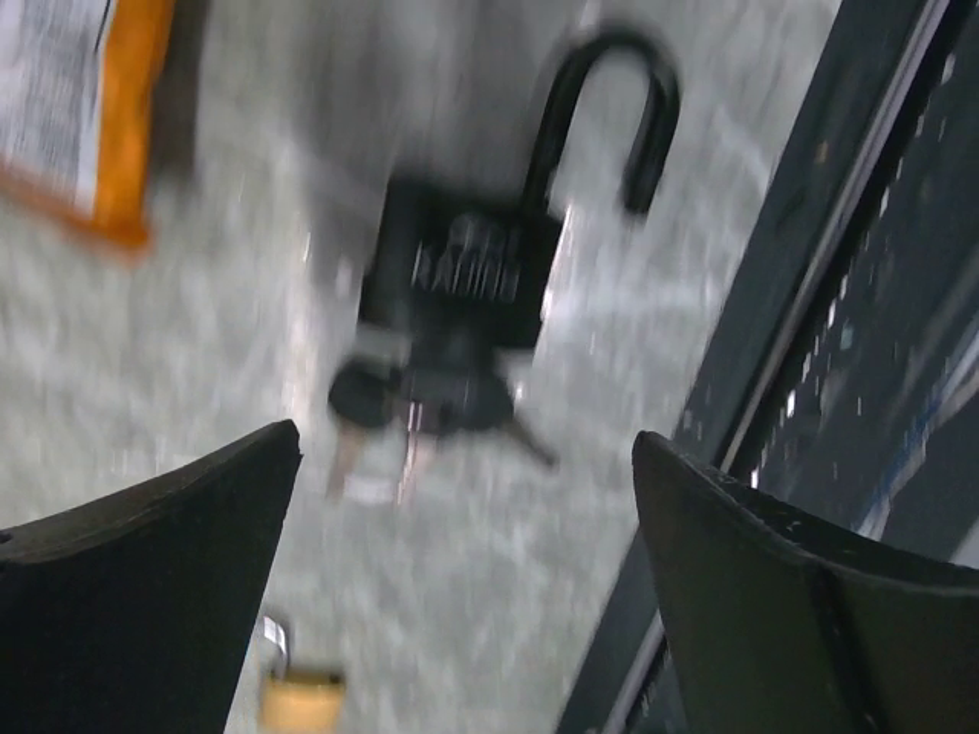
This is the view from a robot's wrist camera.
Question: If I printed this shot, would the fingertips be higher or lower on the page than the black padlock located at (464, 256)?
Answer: Lower.

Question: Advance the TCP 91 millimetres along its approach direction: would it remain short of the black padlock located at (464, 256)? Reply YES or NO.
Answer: NO.

